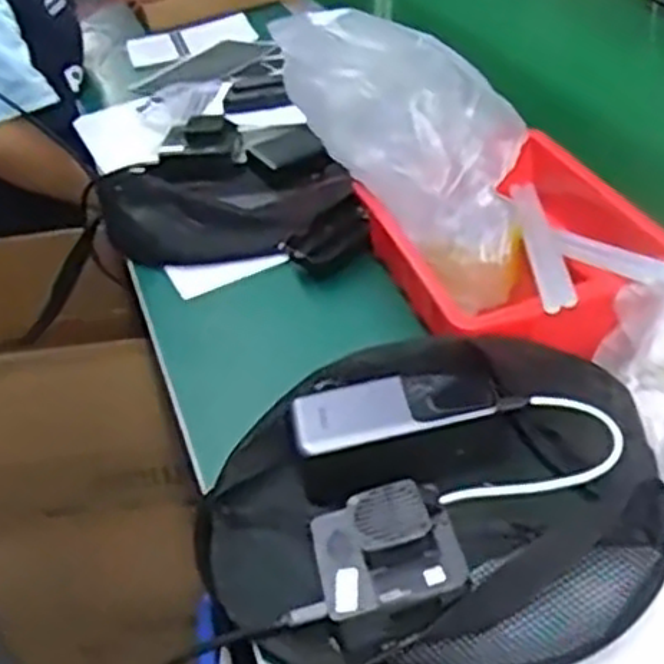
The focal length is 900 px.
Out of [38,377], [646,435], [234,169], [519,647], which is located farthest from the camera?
[38,377]

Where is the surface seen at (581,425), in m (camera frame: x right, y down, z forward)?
(0.158, 0.059, 0.567)

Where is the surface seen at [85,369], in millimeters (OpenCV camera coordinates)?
(-280, 41, 1060)

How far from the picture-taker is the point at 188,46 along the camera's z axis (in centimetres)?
134.5

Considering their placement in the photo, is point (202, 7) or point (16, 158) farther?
point (202, 7)

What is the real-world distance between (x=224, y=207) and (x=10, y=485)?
1.657 feet

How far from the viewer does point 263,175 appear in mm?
933

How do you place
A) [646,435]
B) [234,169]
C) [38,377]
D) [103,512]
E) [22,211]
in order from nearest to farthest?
[646,435] → [234,169] → [38,377] → [103,512] → [22,211]

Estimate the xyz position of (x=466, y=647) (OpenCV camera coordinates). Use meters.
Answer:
(0.071, 0.164, 0.481)

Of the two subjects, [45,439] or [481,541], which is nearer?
[481,541]

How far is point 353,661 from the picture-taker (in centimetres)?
48.5

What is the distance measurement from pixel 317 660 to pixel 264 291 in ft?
1.268

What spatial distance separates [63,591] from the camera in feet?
4.072

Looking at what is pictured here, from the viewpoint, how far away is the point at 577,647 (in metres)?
0.478

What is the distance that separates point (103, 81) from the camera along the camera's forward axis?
1.271 meters

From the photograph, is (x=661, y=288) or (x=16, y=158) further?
(x=16, y=158)

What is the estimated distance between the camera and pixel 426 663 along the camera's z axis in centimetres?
48.0

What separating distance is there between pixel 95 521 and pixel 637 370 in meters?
0.804

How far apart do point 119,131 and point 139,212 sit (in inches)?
12.89

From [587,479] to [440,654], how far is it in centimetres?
12.8

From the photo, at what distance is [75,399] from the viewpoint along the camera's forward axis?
107.9cm

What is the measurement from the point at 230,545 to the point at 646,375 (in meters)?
0.289

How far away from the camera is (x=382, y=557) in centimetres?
50.0
